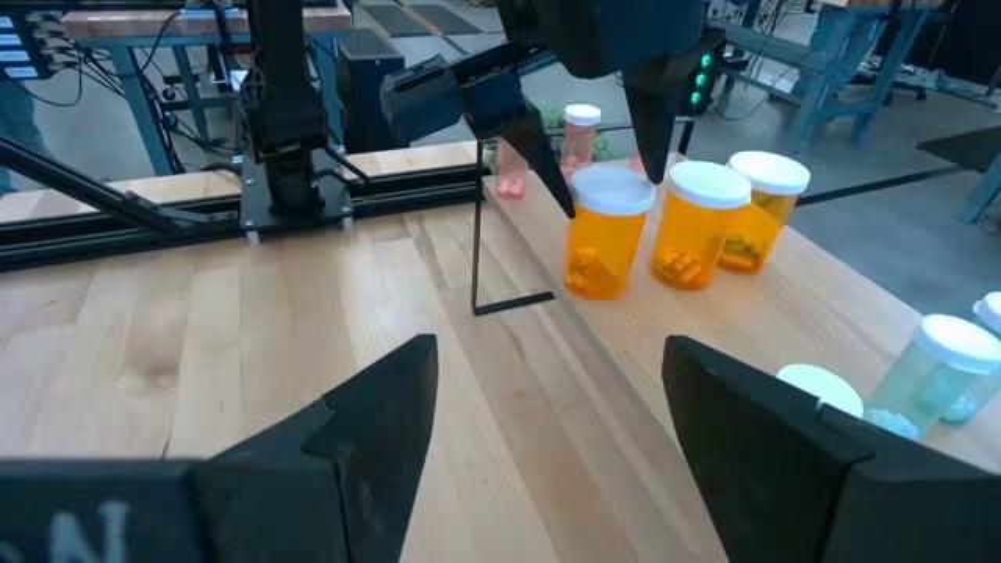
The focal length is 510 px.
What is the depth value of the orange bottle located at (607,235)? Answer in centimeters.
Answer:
27.9 cm
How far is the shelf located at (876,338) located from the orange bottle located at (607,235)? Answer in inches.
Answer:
6.3 in
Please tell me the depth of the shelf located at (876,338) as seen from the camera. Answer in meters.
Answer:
0.276 m
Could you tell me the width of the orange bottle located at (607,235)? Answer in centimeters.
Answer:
3.9 cm
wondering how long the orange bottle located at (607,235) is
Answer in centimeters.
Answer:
7.8 cm
